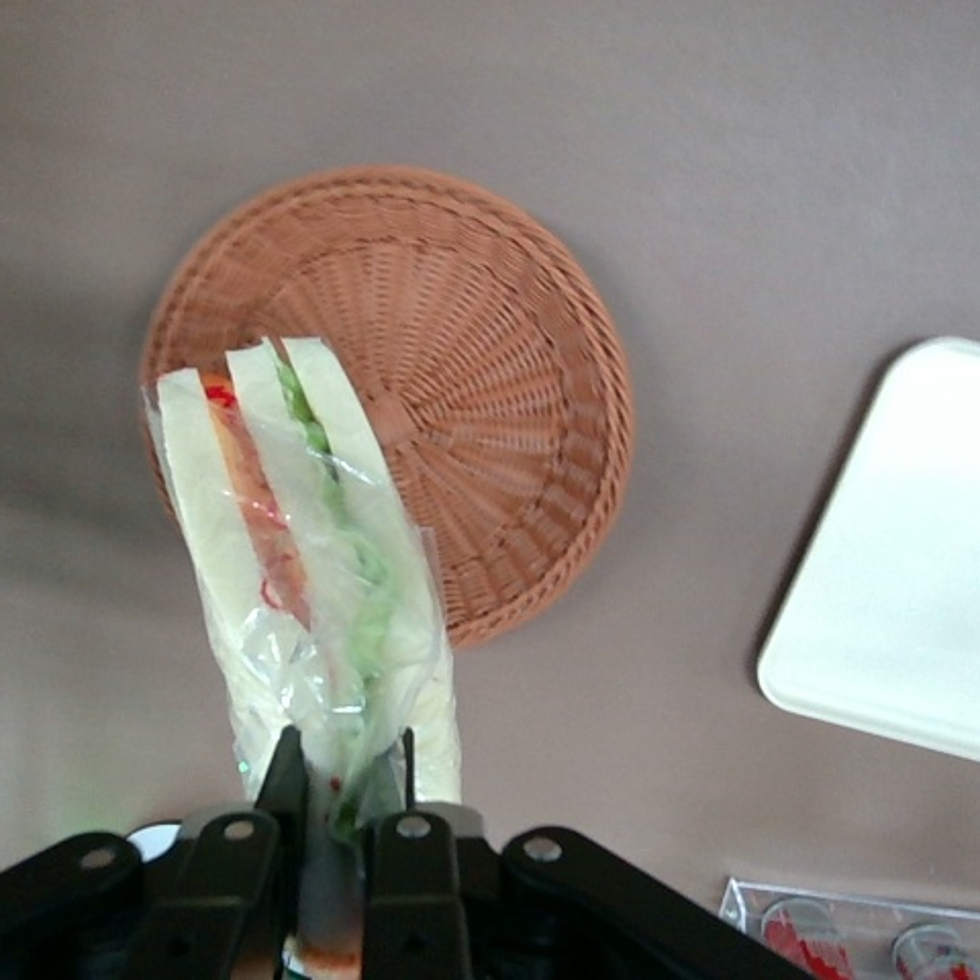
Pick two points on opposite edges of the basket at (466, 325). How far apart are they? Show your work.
Actual size ~ 27.7 cm
Edge pixels: (236, 214), (607, 527)
Size in the image = sqrt((607 - 236)**2 + (527 - 214)**2) = 485 px
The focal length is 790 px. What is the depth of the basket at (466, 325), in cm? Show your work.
Depth = focal length * actual size / size in the image = 790 * 27.7 / 485 = 45.1 cm
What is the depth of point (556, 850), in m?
0.108
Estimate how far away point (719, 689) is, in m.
0.567
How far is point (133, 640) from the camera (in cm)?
60.1
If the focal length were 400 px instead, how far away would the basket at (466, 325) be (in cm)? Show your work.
Depth = focal length * actual size / size in the image = 400 * 27.7 / 485 = 22.8 cm
